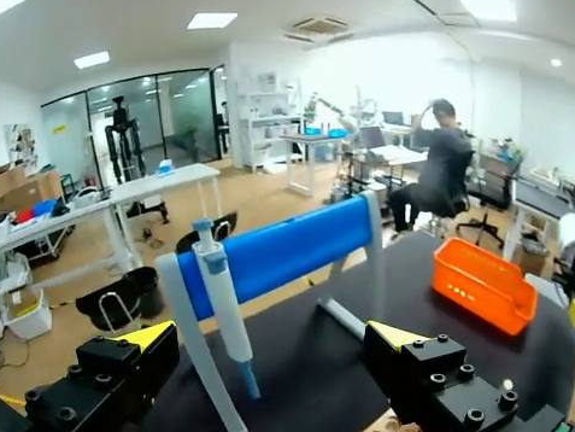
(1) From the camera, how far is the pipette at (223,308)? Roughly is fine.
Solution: It's roughly 0.2 m from the lens.
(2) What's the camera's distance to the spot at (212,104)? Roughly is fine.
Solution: About 5.4 m from the camera.
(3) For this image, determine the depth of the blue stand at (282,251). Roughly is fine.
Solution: Estimated at 0.3 m.
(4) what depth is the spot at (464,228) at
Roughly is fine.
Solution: That's 2.4 m.
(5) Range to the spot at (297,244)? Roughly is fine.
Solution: Roughly 0.3 m.
